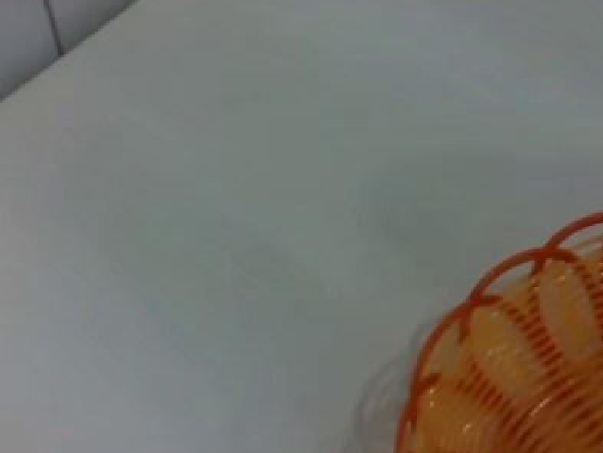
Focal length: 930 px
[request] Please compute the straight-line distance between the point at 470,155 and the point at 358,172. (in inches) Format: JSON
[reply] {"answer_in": 1.8}
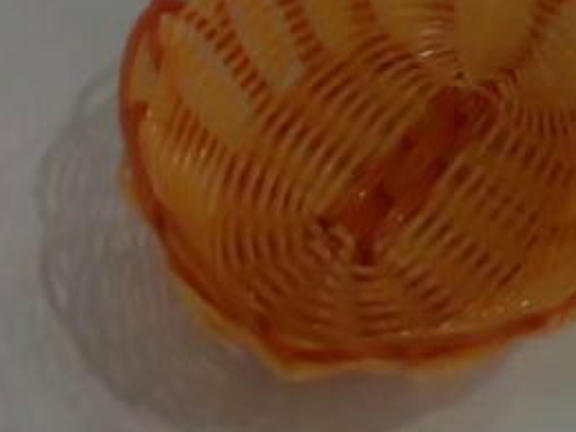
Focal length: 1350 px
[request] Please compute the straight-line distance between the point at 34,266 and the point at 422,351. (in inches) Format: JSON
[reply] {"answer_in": 3.7}
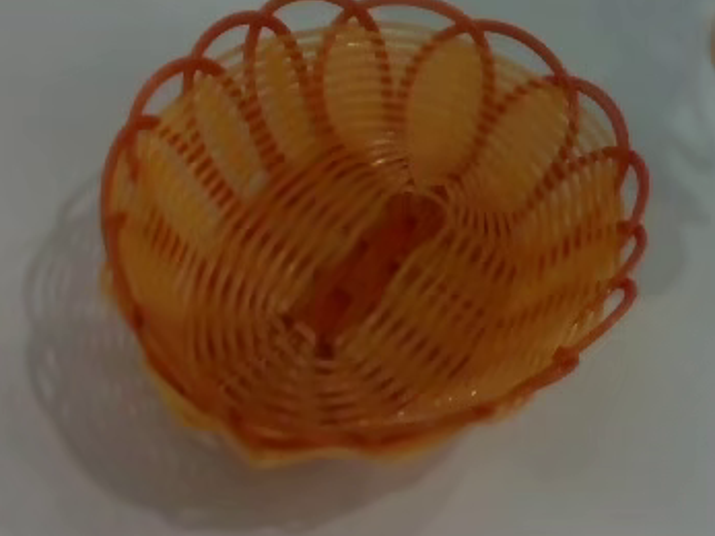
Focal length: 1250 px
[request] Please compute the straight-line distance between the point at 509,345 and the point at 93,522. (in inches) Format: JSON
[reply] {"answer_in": 4.4}
